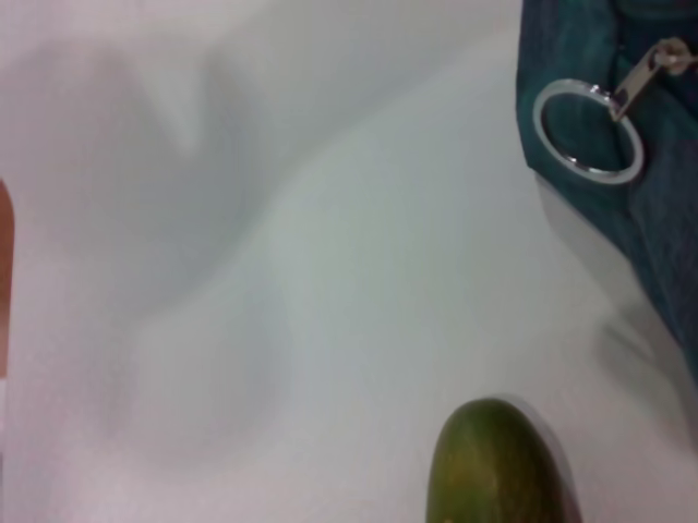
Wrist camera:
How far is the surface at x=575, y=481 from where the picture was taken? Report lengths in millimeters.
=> It's about 204 mm away.
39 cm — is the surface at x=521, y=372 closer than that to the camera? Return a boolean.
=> true
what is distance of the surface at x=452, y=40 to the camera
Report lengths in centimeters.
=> It's 26.6 cm away.
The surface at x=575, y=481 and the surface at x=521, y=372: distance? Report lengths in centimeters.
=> approx 3.6 cm
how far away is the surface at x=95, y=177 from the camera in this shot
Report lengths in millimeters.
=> 266 mm.
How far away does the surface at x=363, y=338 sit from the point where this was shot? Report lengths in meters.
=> I'd estimate 0.229 m.
